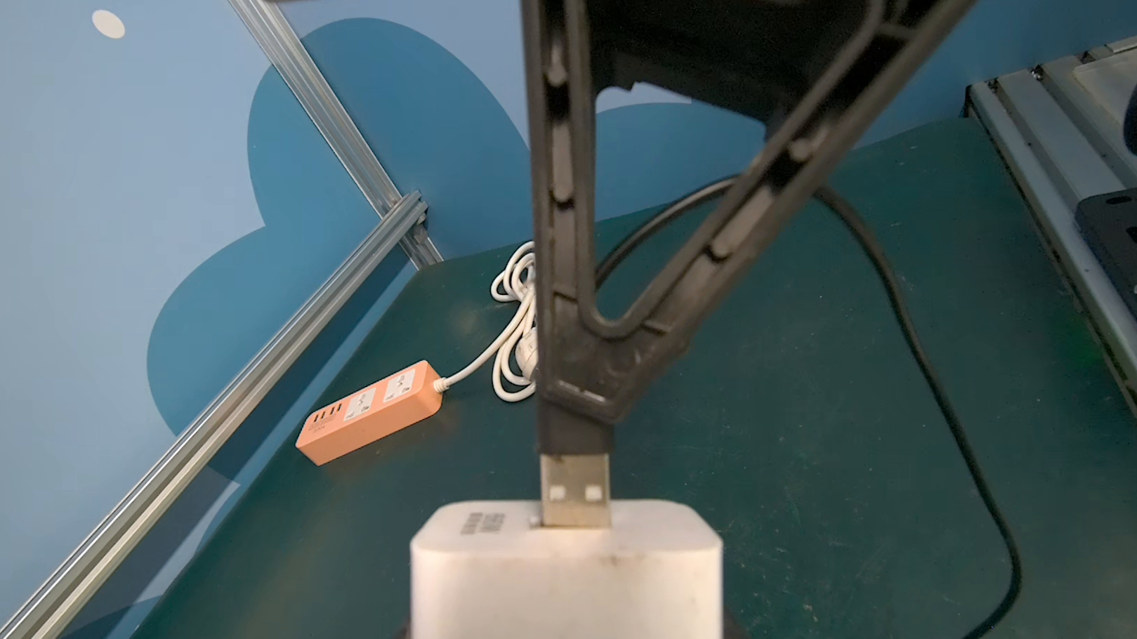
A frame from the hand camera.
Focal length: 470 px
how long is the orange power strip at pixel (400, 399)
15.0 centimeters
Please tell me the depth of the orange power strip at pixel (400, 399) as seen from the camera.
43.7 centimeters
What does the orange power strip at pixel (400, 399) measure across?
5.2 centimeters
